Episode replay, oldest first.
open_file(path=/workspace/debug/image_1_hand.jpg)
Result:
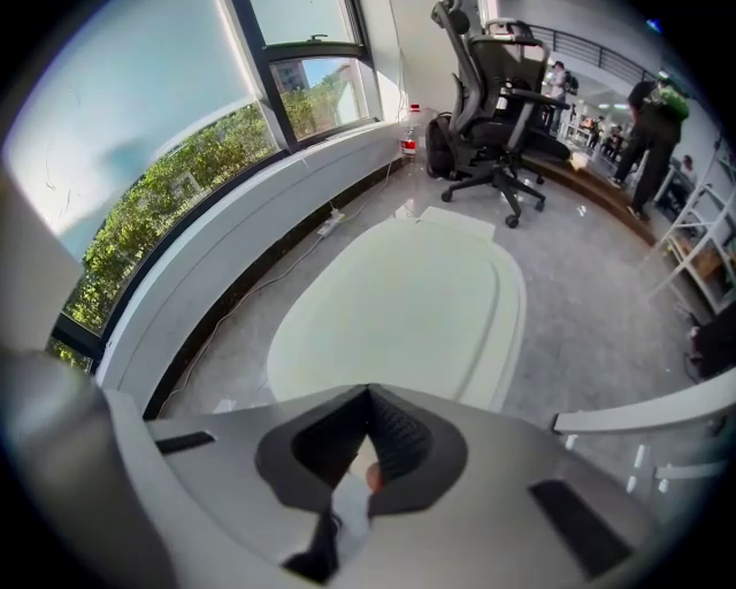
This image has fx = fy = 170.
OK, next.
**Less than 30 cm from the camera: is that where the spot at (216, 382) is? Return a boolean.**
false

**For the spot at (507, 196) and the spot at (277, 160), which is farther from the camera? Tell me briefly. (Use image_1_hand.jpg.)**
The spot at (277, 160) is further.

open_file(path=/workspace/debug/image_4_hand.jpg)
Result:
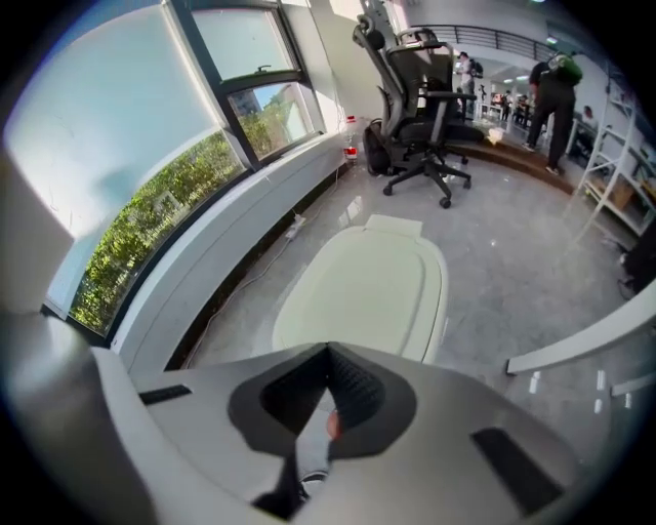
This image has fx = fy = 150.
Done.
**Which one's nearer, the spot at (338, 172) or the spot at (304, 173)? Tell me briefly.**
It's the spot at (304, 173).

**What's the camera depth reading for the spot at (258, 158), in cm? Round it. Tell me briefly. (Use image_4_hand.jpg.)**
103 cm from the camera.

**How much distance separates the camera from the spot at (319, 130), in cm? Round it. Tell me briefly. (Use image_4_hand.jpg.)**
The camera is 130 cm from the spot at (319, 130).

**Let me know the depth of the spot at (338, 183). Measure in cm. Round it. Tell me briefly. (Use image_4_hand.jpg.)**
The spot at (338, 183) sits about 129 cm away.

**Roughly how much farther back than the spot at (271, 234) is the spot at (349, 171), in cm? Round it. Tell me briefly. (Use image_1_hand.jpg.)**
Roughly 15 cm.

